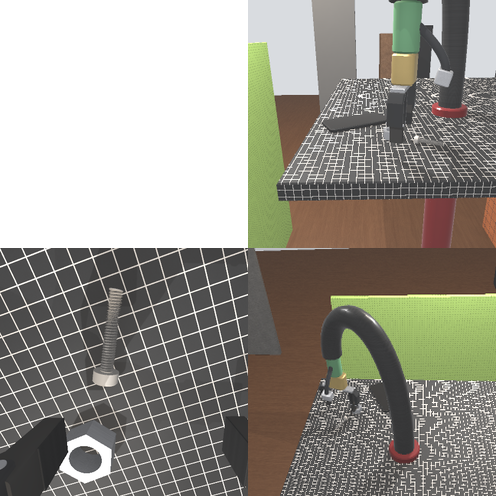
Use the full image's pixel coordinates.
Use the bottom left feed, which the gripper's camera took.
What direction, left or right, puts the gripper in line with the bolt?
left
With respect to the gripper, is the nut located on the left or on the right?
left
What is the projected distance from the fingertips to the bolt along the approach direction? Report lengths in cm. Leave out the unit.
1.9
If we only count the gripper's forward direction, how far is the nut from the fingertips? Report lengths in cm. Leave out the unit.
2.4
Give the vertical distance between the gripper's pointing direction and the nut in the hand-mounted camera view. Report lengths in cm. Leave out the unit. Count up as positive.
-3.7
